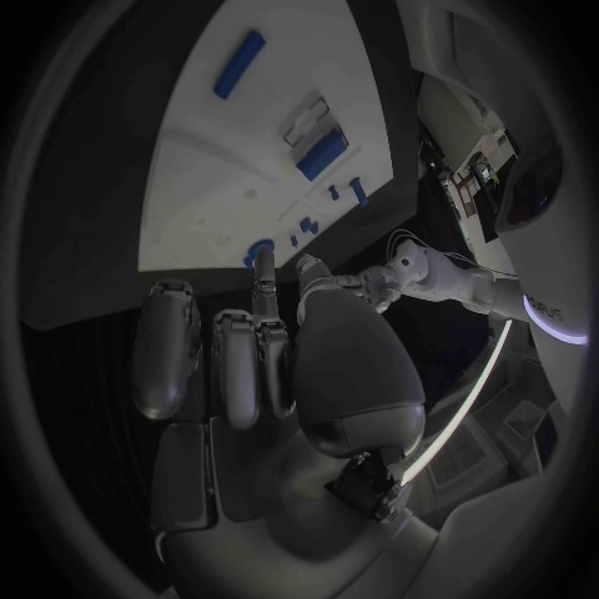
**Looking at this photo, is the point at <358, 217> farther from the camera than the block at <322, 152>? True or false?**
True

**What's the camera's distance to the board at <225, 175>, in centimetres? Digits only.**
17.9

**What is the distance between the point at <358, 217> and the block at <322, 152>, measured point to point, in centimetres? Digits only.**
31.5

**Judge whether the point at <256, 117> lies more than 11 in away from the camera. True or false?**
False

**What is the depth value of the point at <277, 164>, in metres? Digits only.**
0.203

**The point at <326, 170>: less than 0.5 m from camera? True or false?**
True

